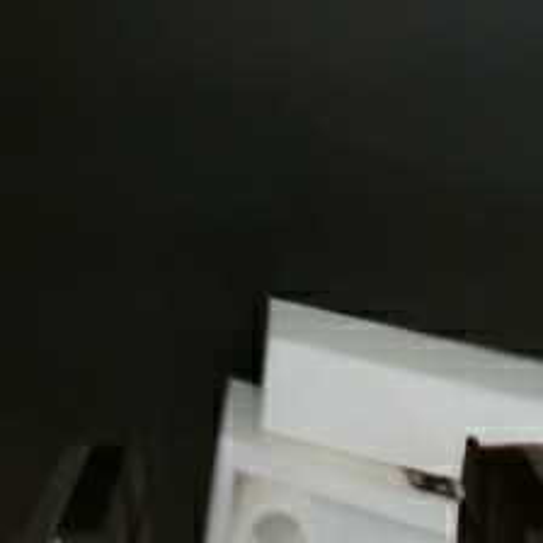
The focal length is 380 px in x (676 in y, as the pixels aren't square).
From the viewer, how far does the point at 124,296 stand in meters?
0.158

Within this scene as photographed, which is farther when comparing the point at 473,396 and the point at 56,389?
the point at 56,389

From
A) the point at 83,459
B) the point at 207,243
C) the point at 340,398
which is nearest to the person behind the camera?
the point at 83,459

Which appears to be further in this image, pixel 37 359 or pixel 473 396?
pixel 37 359

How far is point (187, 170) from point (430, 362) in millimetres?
100

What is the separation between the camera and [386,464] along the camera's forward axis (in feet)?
0.450

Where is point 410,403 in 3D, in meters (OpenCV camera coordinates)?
(0.048, 0.027, 0.135)

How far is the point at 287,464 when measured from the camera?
133 mm

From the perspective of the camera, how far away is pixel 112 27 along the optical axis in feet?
0.477

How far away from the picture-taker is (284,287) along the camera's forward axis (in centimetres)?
15.9

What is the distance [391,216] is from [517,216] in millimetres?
52

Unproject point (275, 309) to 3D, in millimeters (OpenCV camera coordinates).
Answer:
(0, 9, 148)

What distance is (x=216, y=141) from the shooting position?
151 millimetres

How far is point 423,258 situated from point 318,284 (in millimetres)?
43

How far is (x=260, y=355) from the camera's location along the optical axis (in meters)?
0.162

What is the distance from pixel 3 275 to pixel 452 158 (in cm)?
18.3

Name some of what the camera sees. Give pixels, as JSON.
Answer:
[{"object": "corner socket", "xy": [279, 519]}]

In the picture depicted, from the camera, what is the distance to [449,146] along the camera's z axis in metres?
0.153
